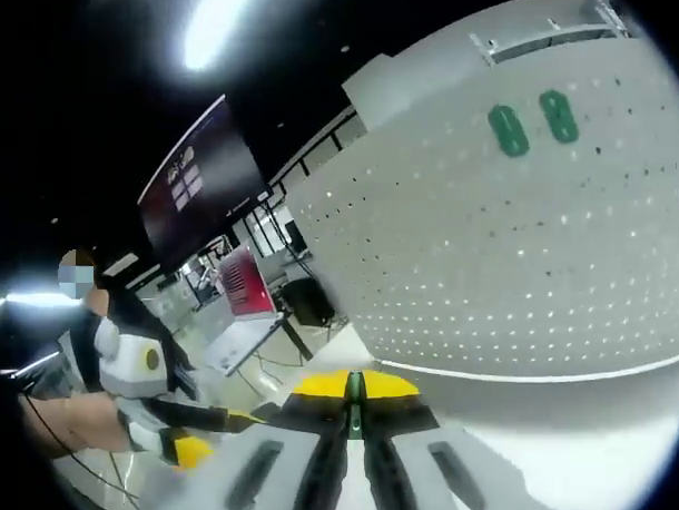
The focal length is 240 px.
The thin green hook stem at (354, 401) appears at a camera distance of 3.6 in.
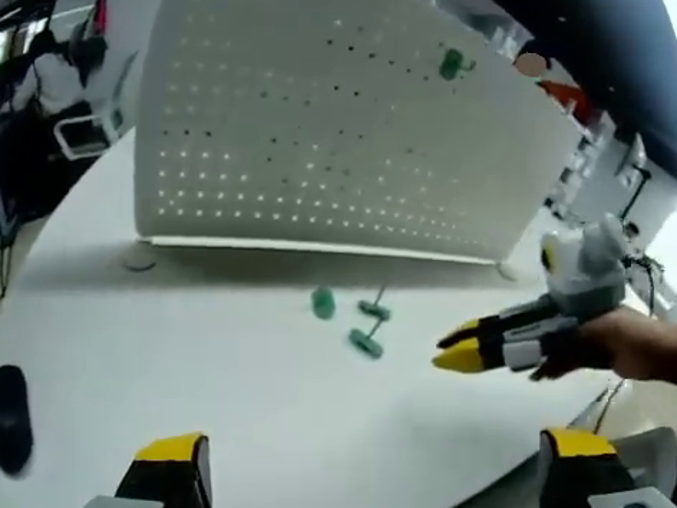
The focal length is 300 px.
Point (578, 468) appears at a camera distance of 2.0 in.
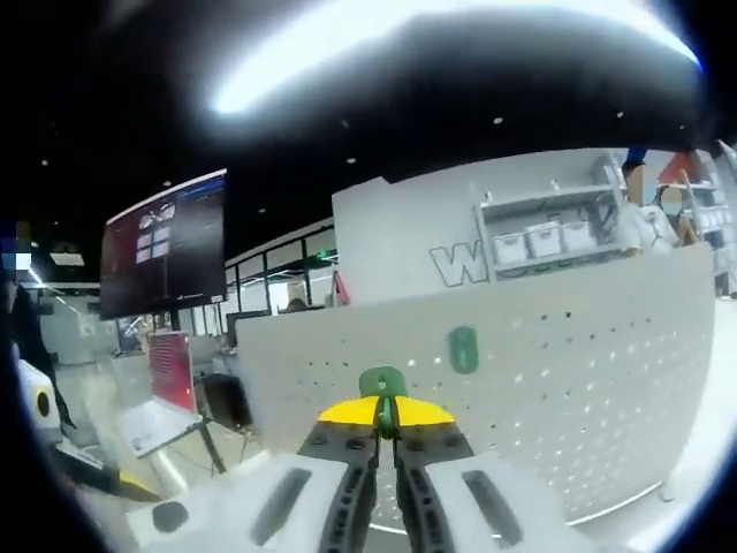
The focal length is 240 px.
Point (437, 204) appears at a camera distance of 107.6 in.
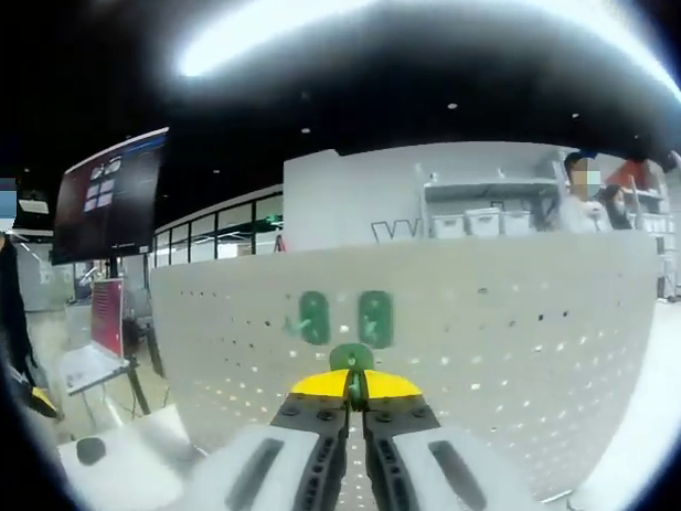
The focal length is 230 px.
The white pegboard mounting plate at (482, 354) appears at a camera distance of 5.4 in.
